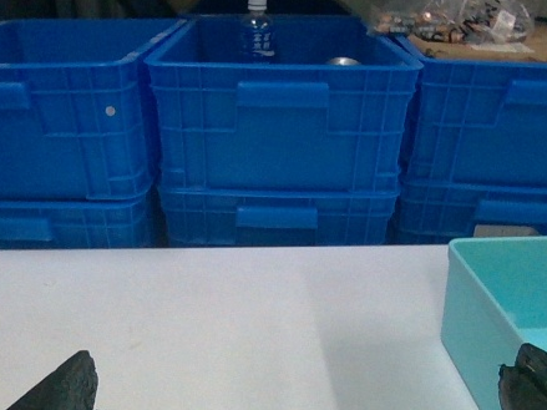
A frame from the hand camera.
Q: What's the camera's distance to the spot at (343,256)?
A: The depth is 59.5 cm.
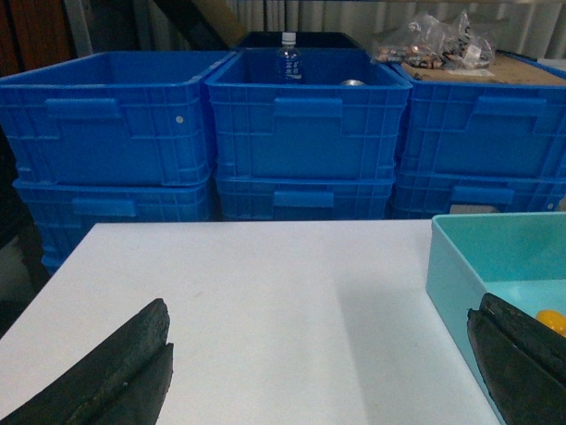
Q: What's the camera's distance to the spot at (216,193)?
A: The depth is 67.4 cm.
